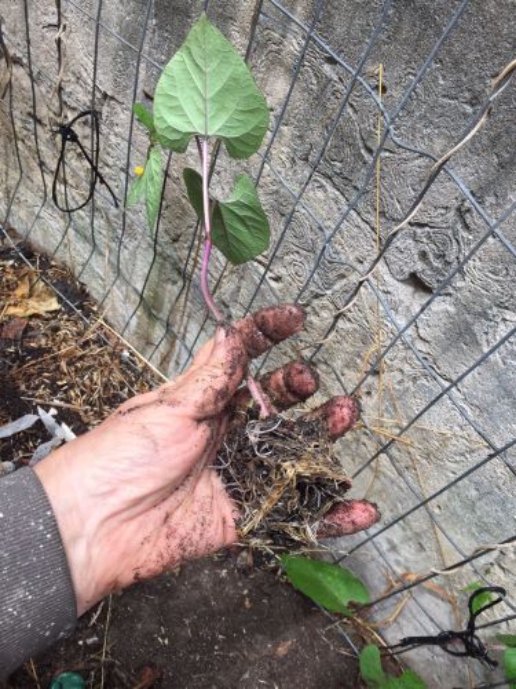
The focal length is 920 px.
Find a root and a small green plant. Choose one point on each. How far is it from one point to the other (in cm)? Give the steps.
Root: pixel (281, 478), depth ≈ 39.1 cm
Small green plant: pixel (212, 121), depth ≈ 37.4 cm
Gap across the image ≈ 15.0 cm
Depth gap = 39.1 - 37.4 = 1.7 cm
Distance = sqrt(gap across the image^2 + depth gap^2) = sqrt(15.0^2 + 1.7^2) = 15.1 cm
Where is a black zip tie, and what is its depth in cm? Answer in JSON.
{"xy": [458, 635], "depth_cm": 45.3}
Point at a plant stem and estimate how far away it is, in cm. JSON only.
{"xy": [204, 277], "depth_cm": 39.6}
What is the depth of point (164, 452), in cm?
37.3
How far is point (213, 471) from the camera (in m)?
0.405
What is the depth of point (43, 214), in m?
0.599
